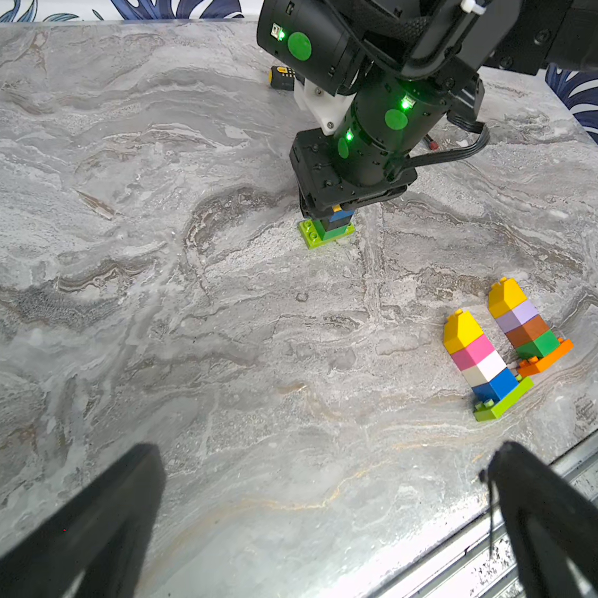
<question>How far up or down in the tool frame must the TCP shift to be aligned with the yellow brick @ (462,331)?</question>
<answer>down: 14.9 cm</answer>
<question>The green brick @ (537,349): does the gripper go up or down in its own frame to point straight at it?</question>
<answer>down</answer>
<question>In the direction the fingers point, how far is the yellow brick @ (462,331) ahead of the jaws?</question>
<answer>25.2 cm</answer>
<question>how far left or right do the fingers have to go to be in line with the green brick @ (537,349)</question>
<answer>right: 23.4 cm</answer>
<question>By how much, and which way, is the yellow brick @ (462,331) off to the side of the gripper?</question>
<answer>right: 14.6 cm</answer>
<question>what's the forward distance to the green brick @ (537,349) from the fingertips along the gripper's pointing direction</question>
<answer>25.3 cm</answer>
